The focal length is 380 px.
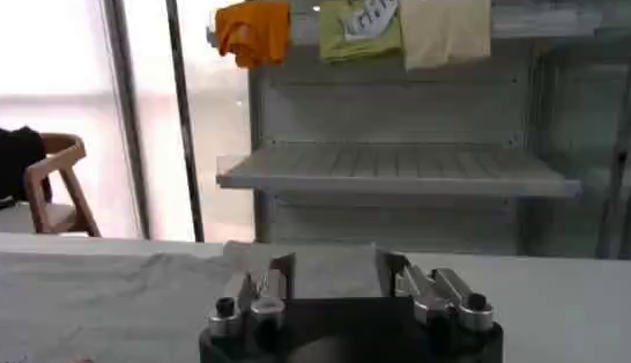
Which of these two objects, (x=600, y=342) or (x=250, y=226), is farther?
(x=250, y=226)

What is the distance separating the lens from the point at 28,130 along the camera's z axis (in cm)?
165.5

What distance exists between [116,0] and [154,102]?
434mm

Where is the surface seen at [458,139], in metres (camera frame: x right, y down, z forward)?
(0.472, -0.139, 1.248)

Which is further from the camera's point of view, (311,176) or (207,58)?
(207,58)

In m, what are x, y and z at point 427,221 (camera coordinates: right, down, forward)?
(0.385, 0.137, 1.308)

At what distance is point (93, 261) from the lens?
17.59 inches

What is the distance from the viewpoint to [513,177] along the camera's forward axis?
0.91 m

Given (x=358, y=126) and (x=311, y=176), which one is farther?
(x=358, y=126)

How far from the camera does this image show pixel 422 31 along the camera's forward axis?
0.84 m

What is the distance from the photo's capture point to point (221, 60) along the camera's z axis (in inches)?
60.97

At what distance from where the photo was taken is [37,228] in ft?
4.28

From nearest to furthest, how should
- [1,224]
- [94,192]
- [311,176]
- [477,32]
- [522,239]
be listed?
[477,32]
[311,176]
[522,239]
[1,224]
[94,192]

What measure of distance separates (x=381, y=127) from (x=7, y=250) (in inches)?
40.81

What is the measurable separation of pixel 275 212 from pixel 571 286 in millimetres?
1128

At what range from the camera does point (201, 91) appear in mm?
1611

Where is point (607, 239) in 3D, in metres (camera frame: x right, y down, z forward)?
(0.616, 0.123, 0.777)

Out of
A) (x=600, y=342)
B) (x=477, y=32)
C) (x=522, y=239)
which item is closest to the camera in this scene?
(x=600, y=342)

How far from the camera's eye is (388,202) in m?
1.32

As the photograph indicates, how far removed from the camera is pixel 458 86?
1.20 m

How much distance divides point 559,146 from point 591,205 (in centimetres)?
22.5

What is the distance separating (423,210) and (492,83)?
464 millimetres

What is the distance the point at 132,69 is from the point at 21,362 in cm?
162.4
